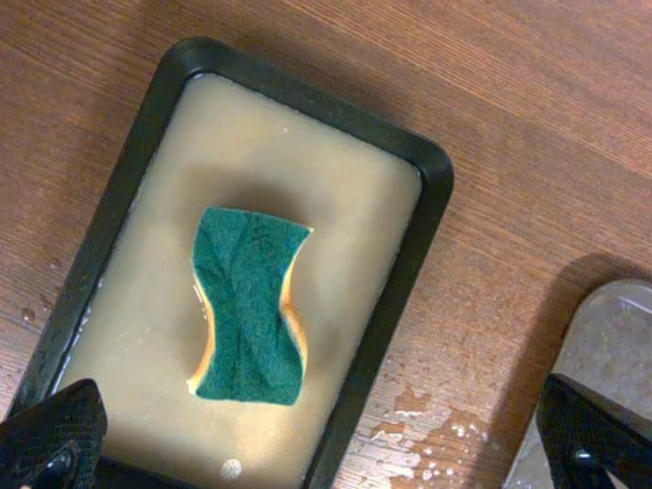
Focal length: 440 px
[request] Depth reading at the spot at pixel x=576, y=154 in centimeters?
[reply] 33.4 centimetres
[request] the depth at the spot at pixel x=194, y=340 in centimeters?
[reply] 29.0 centimetres
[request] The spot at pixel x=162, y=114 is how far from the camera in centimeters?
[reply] 27.6 centimetres
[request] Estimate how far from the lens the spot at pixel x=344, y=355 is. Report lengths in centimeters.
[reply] 30.3 centimetres
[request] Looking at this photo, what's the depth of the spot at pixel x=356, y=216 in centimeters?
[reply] 30.4 centimetres
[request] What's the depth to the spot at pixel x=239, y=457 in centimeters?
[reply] 29.4 centimetres
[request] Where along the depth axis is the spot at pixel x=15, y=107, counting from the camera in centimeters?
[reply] 28.1 centimetres
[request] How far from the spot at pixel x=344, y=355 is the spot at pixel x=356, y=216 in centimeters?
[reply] 9.6 centimetres
